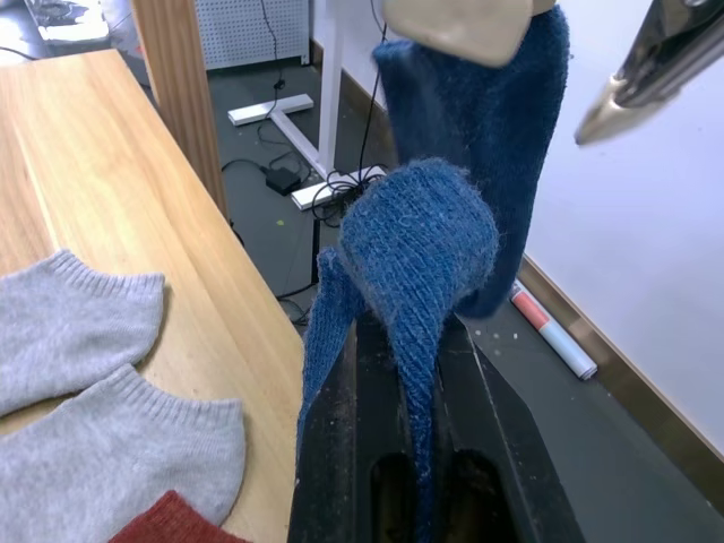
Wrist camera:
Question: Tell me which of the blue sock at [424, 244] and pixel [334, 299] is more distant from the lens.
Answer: pixel [334, 299]

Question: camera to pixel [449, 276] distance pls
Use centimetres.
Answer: 7.9

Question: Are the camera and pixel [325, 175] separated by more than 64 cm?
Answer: Yes.

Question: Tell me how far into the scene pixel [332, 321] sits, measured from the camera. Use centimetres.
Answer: 10.7

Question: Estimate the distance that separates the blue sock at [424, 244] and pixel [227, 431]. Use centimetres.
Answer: 16.8

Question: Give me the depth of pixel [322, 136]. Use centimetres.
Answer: 118.8

